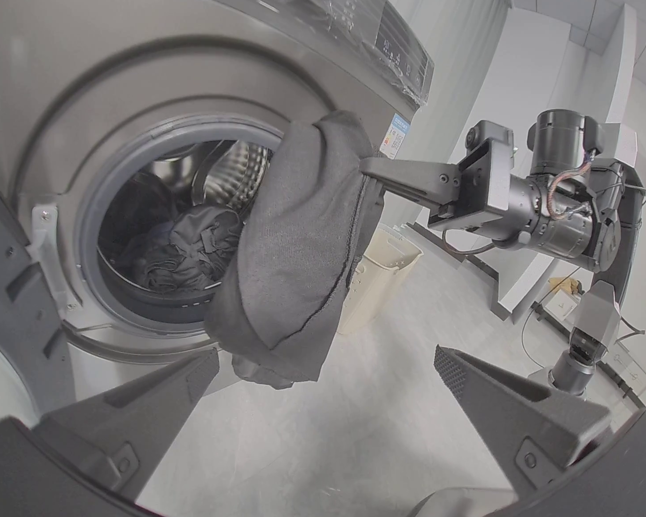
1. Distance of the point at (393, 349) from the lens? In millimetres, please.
921
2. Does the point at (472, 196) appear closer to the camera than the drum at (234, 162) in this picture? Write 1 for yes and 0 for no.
1
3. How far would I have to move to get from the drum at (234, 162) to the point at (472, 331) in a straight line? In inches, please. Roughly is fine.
61
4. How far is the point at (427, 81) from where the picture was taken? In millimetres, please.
309
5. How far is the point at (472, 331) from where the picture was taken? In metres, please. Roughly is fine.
1.26
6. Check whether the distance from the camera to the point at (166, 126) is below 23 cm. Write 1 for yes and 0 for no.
1
